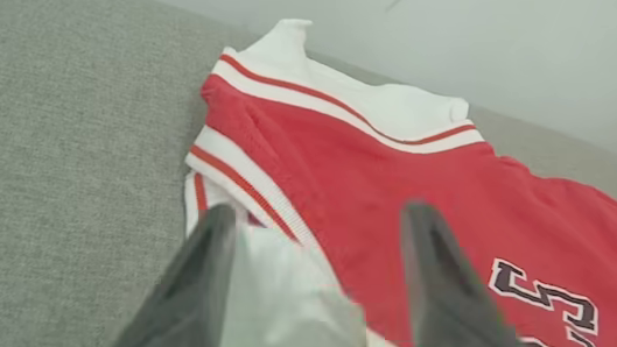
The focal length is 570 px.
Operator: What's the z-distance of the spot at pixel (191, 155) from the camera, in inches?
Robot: 8.7
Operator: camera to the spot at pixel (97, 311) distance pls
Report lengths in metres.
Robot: 0.166
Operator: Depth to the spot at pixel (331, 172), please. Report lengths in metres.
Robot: 0.259
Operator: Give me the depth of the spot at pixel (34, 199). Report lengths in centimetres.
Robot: 18.6
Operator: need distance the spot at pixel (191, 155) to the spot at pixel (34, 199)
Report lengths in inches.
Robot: 2.3
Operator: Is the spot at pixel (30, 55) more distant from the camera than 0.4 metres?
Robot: no
